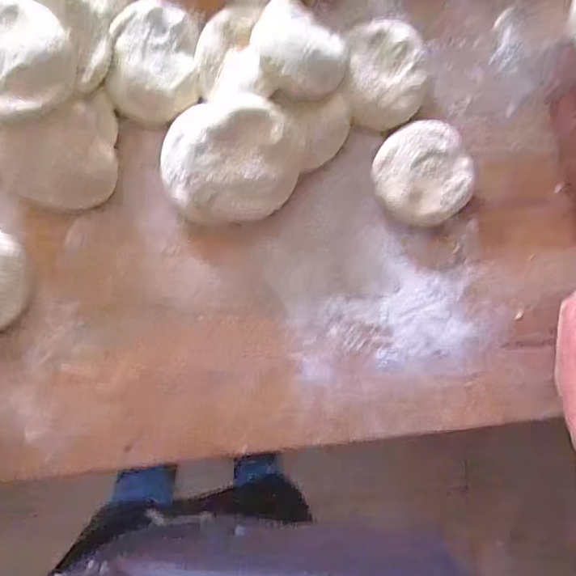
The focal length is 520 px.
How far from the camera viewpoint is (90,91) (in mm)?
434

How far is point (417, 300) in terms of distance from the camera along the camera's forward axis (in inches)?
20.06

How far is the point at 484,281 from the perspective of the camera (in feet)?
1.71

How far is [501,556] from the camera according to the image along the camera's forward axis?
1.24 m

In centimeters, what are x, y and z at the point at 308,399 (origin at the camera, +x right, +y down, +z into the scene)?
(1.9, 10.5, 48.9)

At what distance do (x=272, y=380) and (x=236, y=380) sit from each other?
0.03 m

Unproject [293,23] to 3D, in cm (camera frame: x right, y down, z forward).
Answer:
(0.5, -22.8, 44.6)

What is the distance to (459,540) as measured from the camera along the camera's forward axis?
1306mm

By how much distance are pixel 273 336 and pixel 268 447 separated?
10.4 centimetres

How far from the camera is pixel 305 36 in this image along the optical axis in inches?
17.58

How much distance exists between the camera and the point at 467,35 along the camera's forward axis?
509 mm

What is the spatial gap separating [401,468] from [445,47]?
1.13 meters

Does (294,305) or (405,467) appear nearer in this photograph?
(294,305)

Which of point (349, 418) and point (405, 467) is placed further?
point (405, 467)

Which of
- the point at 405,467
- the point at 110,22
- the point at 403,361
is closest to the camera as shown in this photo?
the point at 110,22

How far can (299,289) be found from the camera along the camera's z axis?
491 mm

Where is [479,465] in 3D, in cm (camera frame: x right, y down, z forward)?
(47.3, 43.9, 128.1)

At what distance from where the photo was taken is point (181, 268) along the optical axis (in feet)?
1.56

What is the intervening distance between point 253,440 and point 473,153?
35.8cm

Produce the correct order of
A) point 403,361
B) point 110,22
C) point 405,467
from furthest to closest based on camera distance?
point 405,467, point 403,361, point 110,22

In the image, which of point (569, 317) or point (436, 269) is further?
point (436, 269)

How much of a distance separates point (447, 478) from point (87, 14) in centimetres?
128.4

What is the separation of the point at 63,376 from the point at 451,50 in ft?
1.57
